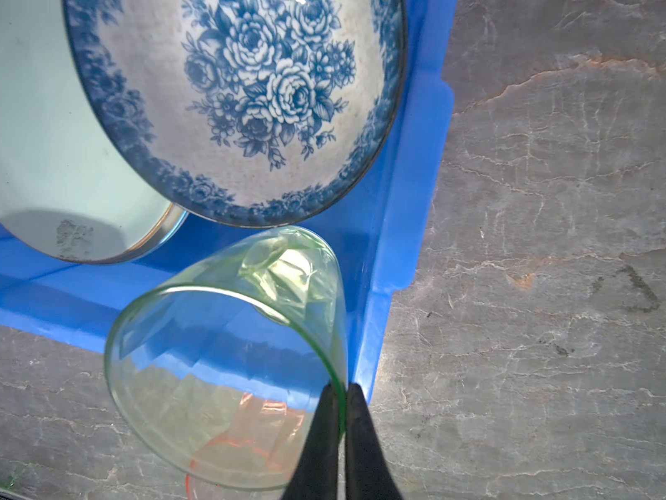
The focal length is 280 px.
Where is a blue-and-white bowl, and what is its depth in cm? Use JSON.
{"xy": [244, 98], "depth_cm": 14.5}
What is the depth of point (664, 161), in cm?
19.6
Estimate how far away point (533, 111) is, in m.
0.201
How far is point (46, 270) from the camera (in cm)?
22.2
